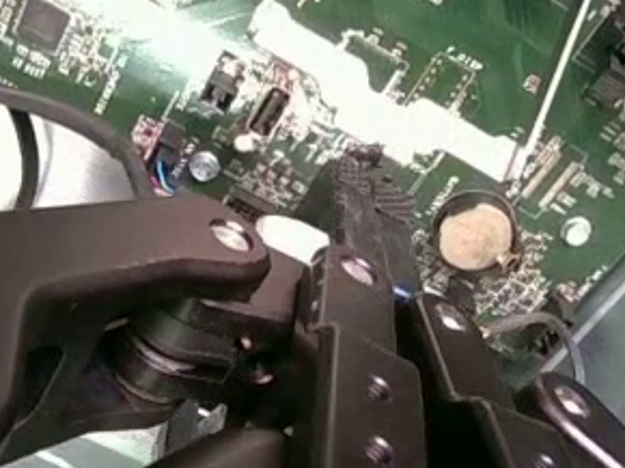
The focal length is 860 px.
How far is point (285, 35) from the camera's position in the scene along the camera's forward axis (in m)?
0.21

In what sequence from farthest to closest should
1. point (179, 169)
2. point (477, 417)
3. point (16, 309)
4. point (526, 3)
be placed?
point (179, 169) > point (526, 3) > point (477, 417) > point (16, 309)

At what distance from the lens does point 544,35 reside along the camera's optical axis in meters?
0.21

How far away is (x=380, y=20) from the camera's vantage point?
20.5 centimetres

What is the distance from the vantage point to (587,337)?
235 mm

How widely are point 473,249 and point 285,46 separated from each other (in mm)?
72

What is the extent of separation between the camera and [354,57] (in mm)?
210

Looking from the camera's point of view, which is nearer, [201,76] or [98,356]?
[98,356]

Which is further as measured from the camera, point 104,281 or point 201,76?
point 201,76

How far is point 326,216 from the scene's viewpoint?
15.6cm

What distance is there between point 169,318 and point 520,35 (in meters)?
0.13

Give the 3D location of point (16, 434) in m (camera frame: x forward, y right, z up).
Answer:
(0.095, -0.034, -0.023)

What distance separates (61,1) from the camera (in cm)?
20.6

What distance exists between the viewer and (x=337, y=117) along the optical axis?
0.22m

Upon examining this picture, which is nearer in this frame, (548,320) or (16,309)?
(16,309)

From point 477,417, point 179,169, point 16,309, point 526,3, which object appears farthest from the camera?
point 179,169

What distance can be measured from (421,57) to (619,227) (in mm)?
72

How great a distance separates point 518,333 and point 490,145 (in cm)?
5.9

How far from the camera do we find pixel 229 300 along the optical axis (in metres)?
0.11

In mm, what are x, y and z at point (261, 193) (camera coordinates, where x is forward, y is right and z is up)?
(229, -14, 11)

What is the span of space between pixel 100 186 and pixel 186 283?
0.484 feet

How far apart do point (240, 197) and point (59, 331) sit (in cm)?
13.8

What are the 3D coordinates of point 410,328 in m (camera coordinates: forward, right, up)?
(0.127, 0.015, -0.014)
